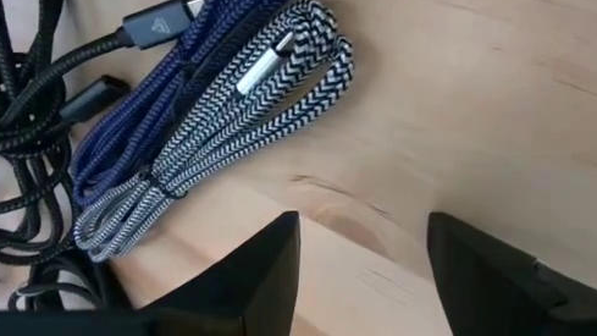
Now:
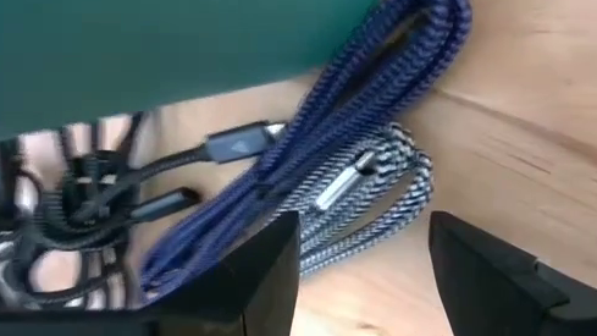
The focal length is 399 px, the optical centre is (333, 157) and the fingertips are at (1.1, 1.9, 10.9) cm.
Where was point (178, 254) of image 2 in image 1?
[110, 150]
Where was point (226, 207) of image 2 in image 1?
[152, 93]
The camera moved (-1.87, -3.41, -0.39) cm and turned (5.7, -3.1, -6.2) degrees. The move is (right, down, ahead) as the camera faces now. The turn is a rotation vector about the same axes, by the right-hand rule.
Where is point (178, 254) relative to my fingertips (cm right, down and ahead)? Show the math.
Match in image 1: (110, 150)
Lens distortion: small
With the camera's turn undone = (110, 150) rotated by (-5.7, 3.1, 6.2) degrees = (137, 167)
Parallax in y = 167 - 254 = -87 px
Pixels from centre = 167 - 157 = 10 px
Depth = (focal length * move down - pixels from centre * move ahead) / parallax = (399 * (-3.41) - 10 * (-0.39)) / (-87) = (-1360.59 - (-3.9)) / (-87) = -1356.69 / (-87) = 15.6 cm
Right of the camera = (x - centre x) * depth / focal length = (178 - 333) * 15.6 / 399 = -6.1 cm
Down from the camera = (y - centre y) * depth / focal length = (254 - 157) * 15.6 / 399 = 3.8 cm
From the fingertips = (right, down, depth) - fingertips = (-6.1, 3.8, 15.6) - (1.1, 1.9, 10.9) = (-7.2, 1.9, 4.7) cm
Between the fingers? no
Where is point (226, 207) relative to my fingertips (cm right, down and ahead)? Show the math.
Match in image 1: (152, 93)
Lens distortion: small
With the camera's turn undone = (152, 93) rotated by (-5.7, 3.1, 6.2) degrees = (185, 117)
Parallax in y = 117 - 207 = -90 px
Pixels from centre = 117 - 157 = -40 px
Depth = (focal length * move down - pixels from centre * move ahead) / parallax = (399 * (-3.41) - (-40) * (-0.39)) / (-90) = (-1360.59 - 15.6) / (-90) = -1376.19 / (-90) = 15.3 cm
Right of the camera = (x - centre x) * depth / focal length = (226 - 333) * 15.3 / 399 = -4.1 cm
Down from the camera = (y - centre y) * depth / focal length = (207 - 157) * 15.3 / 399 = 1.9 cm
From the fingertips = (right, down, depth) - fingertips = (-4.1, 1.9, 15.3) - (1.1, 1.9, 10.9) = (-5.2, 0.0, 4.4) cm
Between the fingers? no
